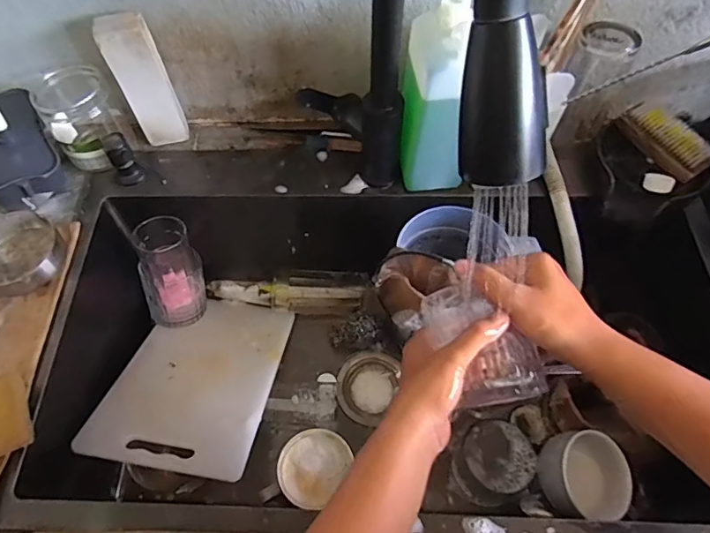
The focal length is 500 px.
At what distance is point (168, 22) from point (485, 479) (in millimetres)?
630

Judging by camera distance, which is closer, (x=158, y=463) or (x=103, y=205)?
(x=158, y=463)

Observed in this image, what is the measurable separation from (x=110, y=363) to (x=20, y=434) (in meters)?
0.181

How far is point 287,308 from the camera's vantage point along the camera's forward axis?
74.5 centimetres

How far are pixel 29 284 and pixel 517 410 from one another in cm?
60.0

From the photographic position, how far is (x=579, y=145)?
0.628 metres

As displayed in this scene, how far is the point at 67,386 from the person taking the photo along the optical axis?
565 millimetres

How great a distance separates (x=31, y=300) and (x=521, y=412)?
598 mm

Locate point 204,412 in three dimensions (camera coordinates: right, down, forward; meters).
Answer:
(-0.180, 0.173, 0.581)

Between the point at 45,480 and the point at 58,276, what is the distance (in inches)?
8.71

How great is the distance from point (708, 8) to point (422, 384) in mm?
513

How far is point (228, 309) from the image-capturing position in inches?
29.41

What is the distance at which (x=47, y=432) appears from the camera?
52.6cm

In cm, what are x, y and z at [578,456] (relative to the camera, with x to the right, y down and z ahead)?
(25.5, 21.9, 59.9)

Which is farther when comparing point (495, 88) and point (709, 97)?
point (709, 97)

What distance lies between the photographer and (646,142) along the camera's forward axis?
2.014 feet

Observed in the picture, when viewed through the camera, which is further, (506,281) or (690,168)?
(690,168)

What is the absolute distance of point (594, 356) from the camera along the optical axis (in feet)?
1.217

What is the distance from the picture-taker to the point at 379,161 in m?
0.604

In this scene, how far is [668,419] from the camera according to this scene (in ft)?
1.189

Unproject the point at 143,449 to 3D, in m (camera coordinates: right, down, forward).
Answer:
(-0.228, 0.197, 0.521)

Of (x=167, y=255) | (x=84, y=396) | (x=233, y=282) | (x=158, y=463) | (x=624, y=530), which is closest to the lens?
(x=624, y=530)

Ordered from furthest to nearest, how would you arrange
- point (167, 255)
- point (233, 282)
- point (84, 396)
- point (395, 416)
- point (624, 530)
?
point (233, 282)
point (167, 255)
point (84, 396)
point (624, 530)
point (395, 416)
